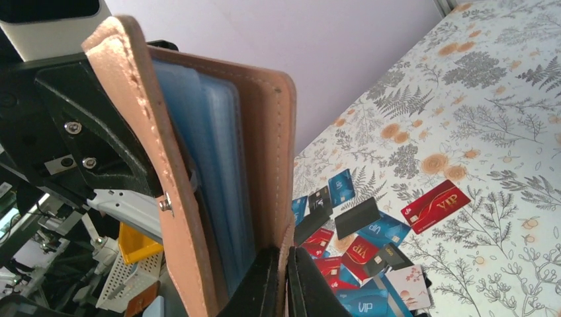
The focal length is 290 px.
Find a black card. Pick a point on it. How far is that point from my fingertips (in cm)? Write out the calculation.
Where the fingertips would meet: at (287, 261), depth ≈ 9.5 cm
Black card: at (363, 214), depth ≈ 49.5 cm
Ahead = object depth - fingertip depth = 49.5 - 9.5 = 40.0 cm
Right of the fingertips ≈ 14.1 cm
Down from the fingertips ≈ 6.0 cm
Distance = √(ahead² + right² + down²) = √(40.0² + 14.1² + 6.0²) = 42.8 cm
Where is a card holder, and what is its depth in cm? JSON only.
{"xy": [120, 54], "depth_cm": 6.1}
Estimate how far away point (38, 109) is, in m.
0.137
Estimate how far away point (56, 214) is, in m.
0.818
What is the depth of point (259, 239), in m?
0.090
